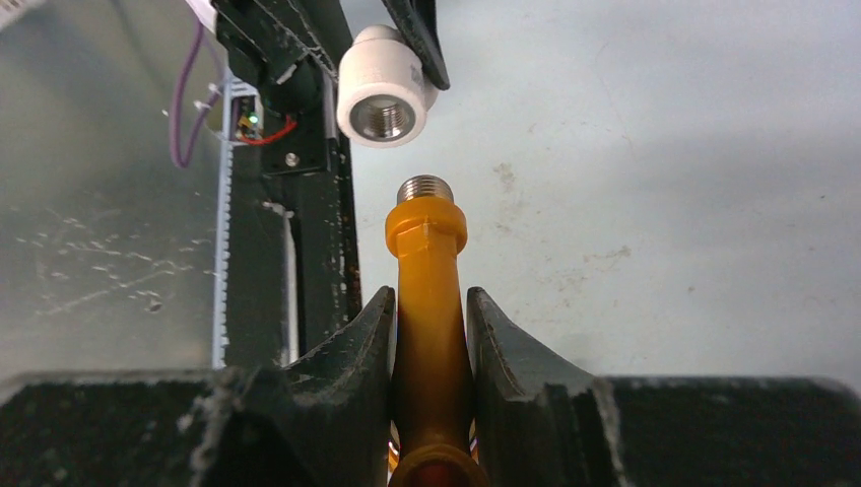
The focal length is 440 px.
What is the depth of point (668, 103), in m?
0.503
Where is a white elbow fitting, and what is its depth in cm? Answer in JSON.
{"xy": [387, 95], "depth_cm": 17.4}
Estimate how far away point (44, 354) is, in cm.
41.1
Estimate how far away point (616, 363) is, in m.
0.401
